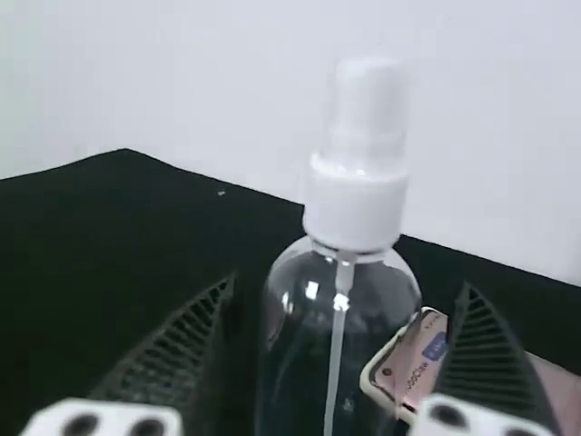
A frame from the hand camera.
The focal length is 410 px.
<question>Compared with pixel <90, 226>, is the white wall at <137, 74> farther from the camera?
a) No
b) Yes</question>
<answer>b</answer>
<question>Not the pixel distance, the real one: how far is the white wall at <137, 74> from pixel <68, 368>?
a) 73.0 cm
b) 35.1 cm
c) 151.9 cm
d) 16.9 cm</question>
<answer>b</answer>
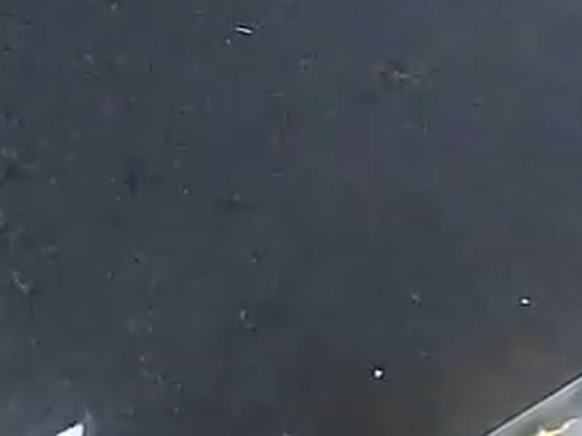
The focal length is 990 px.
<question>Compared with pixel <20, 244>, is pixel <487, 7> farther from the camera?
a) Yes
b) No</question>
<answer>a</answer>
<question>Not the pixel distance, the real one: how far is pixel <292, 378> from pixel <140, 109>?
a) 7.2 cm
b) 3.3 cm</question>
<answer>a</answer>
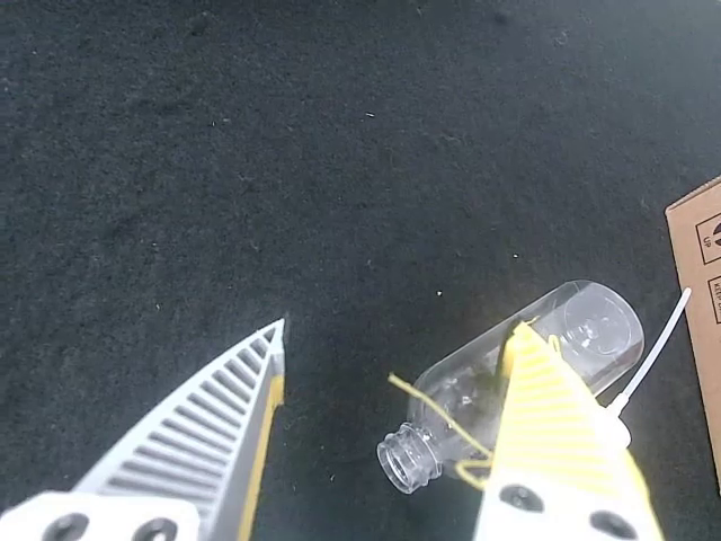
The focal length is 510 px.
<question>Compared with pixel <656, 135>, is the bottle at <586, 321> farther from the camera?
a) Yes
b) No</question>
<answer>b</answer>
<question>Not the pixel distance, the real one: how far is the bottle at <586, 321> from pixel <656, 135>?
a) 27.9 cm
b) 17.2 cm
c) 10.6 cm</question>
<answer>b</answer>
